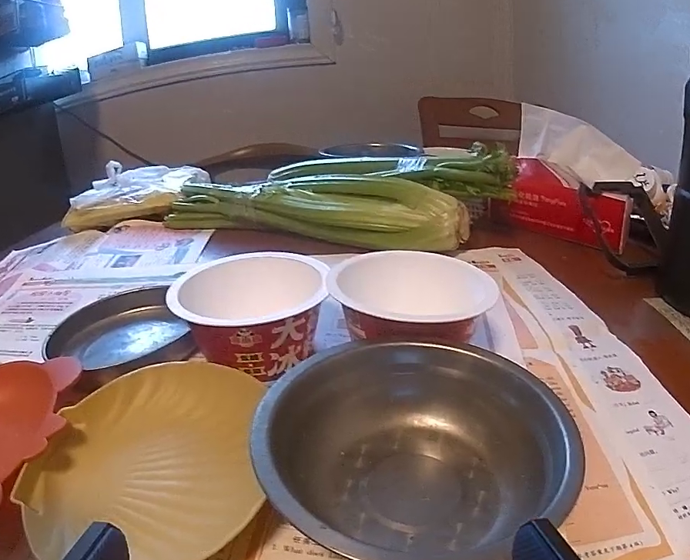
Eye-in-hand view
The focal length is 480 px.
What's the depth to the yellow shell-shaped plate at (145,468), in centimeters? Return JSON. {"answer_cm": 22.0}
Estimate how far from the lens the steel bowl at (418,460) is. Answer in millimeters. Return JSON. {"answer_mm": 229}
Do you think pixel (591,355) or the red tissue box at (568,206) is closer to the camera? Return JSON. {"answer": "pixel (591,355)"}
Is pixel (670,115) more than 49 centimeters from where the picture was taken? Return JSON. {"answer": true}
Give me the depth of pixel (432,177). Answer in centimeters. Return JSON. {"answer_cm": 54.9}
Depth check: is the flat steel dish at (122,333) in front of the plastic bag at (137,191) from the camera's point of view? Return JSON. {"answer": true}
